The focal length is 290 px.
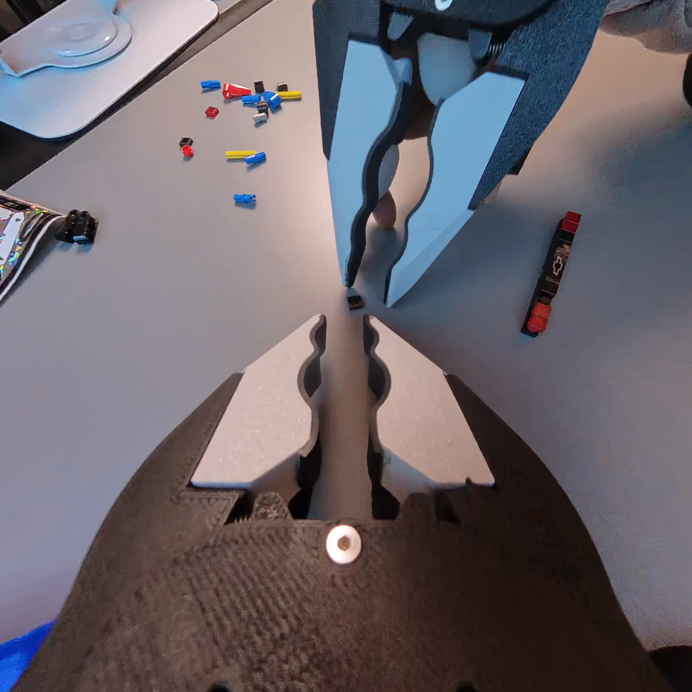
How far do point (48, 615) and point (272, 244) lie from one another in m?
0.210

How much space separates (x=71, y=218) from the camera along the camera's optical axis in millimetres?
196

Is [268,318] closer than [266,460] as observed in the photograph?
No

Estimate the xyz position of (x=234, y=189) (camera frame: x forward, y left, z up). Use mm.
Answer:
(211, 81, 114)

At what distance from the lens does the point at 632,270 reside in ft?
0.576

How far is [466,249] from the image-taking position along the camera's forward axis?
18.6cm

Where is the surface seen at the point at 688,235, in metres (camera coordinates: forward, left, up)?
(0.183, -0.216, 0.070)

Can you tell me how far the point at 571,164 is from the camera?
208 mm

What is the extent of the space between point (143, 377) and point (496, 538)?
17.9 centimetres

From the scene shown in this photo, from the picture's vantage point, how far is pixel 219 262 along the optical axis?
189 millimetres

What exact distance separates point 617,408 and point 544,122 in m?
0.138

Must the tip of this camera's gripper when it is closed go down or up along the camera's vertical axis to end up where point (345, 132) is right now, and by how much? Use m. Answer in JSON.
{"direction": "up", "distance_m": 0.078}

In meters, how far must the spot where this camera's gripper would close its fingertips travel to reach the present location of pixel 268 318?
0.051

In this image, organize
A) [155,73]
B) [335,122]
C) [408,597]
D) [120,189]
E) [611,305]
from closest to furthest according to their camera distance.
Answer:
[408,597] → [335,122] → [611,305] → [120,189] → [155,73]

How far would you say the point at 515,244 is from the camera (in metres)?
0.186

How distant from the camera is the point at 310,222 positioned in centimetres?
19.8

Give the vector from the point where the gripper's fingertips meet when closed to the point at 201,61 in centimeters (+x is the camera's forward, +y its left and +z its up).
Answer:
(11.5, 13.3, 24.8)

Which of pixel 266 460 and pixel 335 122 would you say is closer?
pixel 266 460

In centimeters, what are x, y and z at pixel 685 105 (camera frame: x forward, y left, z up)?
(22.5, -26.3, 18.6)

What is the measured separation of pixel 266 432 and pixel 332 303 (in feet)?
0.368

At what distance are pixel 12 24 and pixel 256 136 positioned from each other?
2.593 m

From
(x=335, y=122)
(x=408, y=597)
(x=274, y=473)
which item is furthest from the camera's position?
(x=335, y=122)

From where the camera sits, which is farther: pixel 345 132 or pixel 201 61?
pixel 201 61

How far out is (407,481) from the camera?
0.221 feet

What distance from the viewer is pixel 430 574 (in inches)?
1.84

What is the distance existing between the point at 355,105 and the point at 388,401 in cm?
12.1

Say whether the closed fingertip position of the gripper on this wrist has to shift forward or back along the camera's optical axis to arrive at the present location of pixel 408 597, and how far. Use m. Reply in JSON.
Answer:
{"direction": "back", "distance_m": 0.108}
